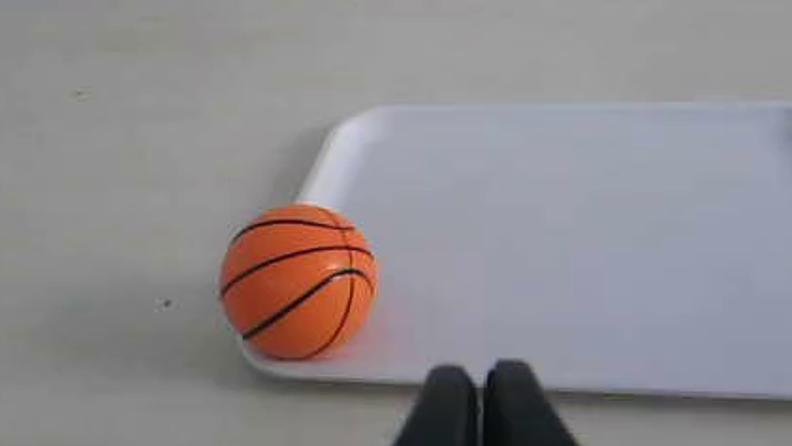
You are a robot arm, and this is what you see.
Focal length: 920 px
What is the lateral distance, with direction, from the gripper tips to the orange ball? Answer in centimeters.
6.4 centimetres to the left
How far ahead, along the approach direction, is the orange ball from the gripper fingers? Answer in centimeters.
20.4 centimetres
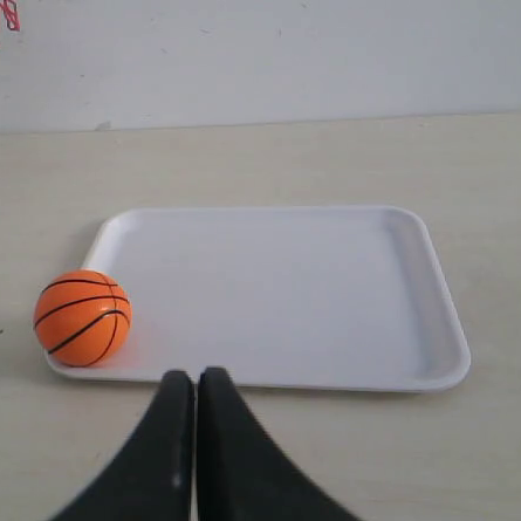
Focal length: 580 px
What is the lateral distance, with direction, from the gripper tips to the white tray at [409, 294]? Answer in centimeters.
14.7 centimetres to the right
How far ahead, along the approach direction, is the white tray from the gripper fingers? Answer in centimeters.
25.6 centimetres
